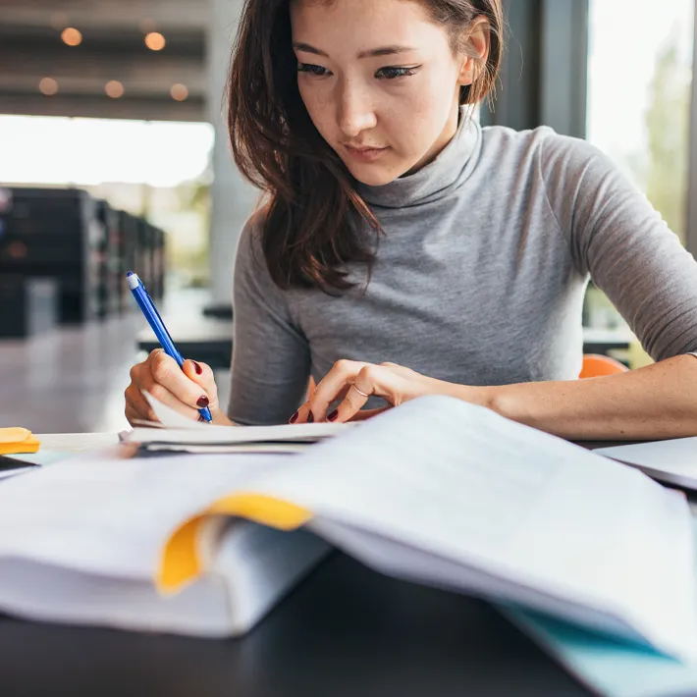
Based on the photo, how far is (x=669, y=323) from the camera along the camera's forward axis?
36.7 inches

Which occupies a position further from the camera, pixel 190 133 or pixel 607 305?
pixel 190 133

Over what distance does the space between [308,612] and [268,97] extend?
89cm

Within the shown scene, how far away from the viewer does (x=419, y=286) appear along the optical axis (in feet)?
3.85

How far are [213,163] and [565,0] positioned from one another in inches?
122

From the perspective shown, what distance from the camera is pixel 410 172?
3.90 feet

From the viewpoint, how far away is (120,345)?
7.28 m

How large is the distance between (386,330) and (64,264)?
8.69 m

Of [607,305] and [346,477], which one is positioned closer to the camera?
[346,477]

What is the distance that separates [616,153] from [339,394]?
2209 mm

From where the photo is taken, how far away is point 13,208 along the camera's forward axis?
29.6 feet

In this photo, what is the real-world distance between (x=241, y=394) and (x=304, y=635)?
912 mm

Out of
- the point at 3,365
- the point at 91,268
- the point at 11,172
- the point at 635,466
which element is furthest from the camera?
the point at 11,172

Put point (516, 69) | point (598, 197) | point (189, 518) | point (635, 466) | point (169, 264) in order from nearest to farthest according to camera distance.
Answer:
point (189, 518), point (635, 466), point (598, 197), point (516, 69), point (169, 264)

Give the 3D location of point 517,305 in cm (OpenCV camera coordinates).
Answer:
(25, -6, 115)

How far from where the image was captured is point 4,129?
14977mm

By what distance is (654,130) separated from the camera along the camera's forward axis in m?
2.59

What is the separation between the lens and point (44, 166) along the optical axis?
48.6ft

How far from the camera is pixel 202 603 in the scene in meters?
0.33

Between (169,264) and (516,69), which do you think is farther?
(169,264)

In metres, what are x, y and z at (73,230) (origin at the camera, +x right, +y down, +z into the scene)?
(-3.15, -1.35, 9.10)

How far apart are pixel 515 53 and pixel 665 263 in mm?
1934

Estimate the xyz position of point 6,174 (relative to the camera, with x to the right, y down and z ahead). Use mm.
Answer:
(-6178, -3147, 14391)
